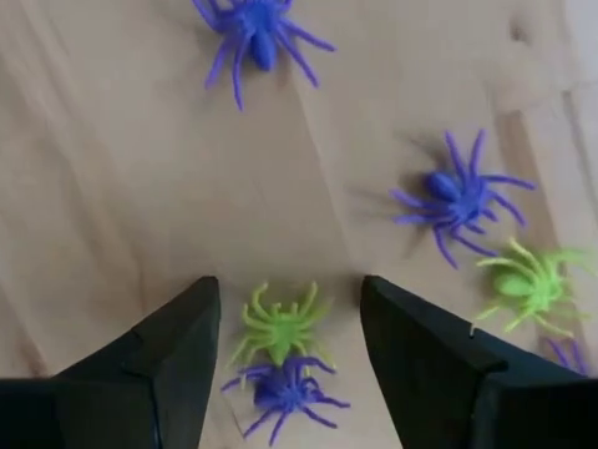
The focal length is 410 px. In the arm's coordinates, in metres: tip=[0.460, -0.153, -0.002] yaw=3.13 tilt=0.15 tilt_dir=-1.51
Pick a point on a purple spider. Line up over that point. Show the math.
Purple spider: pixel (284, 387)
Going straight down, the gripper lands at: (296, 292)
Offset right in the picture ~ -0.002 m
Offset up in the picture ~ -0.029 m
Picture right, in the arm's axes = (cos(yaw), sin(yaw)) = (cos(3.13), sin(3.13)) = (-1.000, 0.012)
Picture up, in the arm's axes = (-sin(yaw), cos(yaw)) = (-0.012, -1.000)
Move = offset right * picture right + offset up * picture up = -0.002 * (-1.000, 0.012) + (-0.029) * (-0.012, -1.000) = (0.002, 0.029) m
New position = tip + move = (0.460, -0.153) + (0.002, 0.029) = (0.462, -0.124) m
Distance to move = sqrt(0.002**2 + 0.029**2) = 0.029 m
Already lined up (within 0.02 m)? 0.029 >= 0.02, so no
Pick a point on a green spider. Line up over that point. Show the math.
Green spider: pixel (279, 326)
Going straight down, the gripper lands at: (296, 292)
Offset right in the picture ~ -0.004 m
Offset up in the picture ~ -0.009 m
Picture right, in the arm's axes = (cos(yaw), sin(yaw)) = (cos(3.13), sin(3.13)) = (-1.000, 0.012)
Picture up, in the arm's axes = (-sin(yaw), cos(yaw)) = (-0.012, -1.000)
Move = offset right * picture right + offset up * picture up = -0.004 * (-1.000, 0.012) + (-0.009) * (-0.012, -1.000) = (0.004, 0.009) m
New position = tip + move = (0.460, -0.153) + (0.004, 0.009) = (0.464, -0.144) m
Distance to move = sqrt(0.004**2 + 0.009**2) = 0.010 m
Already lined up (within 0.02 m)? 0.010 < 0.02, so yes
